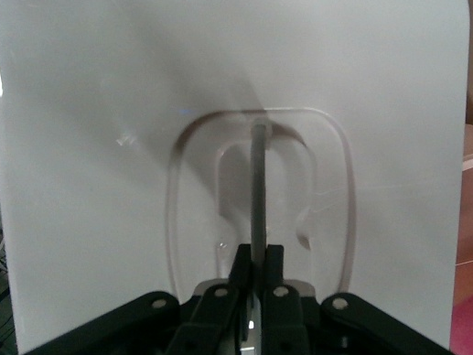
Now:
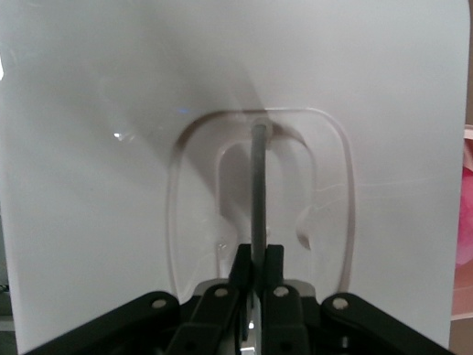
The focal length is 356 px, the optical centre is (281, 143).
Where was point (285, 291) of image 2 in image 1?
on the gripper
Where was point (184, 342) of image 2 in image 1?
on the gripper
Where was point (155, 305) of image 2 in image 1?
on the gripper
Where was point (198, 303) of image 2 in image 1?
on the gripper
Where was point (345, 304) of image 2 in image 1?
on the gripper
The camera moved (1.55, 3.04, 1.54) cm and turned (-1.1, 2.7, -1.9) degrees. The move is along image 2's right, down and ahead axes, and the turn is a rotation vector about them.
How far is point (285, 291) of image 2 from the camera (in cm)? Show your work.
Same point in image 1: it moves with the camera, so can't triangulate
Depth by eye: about 11.9 cm
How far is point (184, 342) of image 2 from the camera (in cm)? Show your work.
Same point in image 1: it moves with the camera, so can't triangulate
Depth by eye: about 8.7 cm
